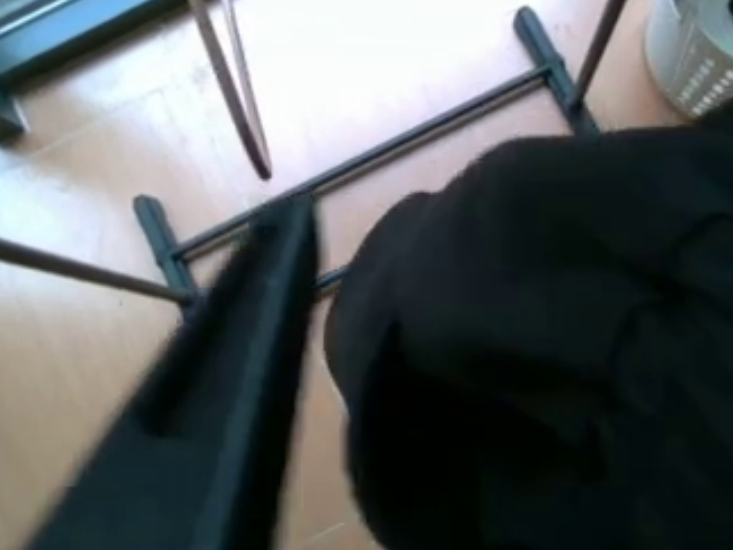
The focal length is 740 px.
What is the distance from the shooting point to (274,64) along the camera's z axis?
51.03 inches

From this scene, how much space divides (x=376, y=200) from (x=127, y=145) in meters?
0.438

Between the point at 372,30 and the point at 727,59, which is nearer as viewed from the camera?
the point at 727,59

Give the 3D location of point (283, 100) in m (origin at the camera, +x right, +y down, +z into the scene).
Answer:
(-0.142, -0.304, 1.291)

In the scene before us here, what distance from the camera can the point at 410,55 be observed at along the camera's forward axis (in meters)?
1.277

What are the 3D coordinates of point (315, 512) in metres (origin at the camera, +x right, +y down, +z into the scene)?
(-0.080, 0.382, 1.227)

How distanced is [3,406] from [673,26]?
1.226 metres

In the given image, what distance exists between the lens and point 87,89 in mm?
1321

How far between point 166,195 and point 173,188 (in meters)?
0.016

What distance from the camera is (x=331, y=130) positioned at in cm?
128.2

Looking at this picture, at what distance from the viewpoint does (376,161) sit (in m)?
1.273

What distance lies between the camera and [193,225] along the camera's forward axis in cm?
129.3

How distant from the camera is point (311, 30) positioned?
1.294 metres

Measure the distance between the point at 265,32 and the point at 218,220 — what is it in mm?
339

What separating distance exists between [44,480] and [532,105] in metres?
1.030

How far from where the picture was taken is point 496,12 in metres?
1.268

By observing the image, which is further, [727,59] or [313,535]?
[313,535]

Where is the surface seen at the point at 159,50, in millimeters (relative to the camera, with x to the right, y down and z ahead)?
(-359, -393, 1314)

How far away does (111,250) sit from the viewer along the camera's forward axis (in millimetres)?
1302

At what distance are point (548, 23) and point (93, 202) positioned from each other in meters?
0.845
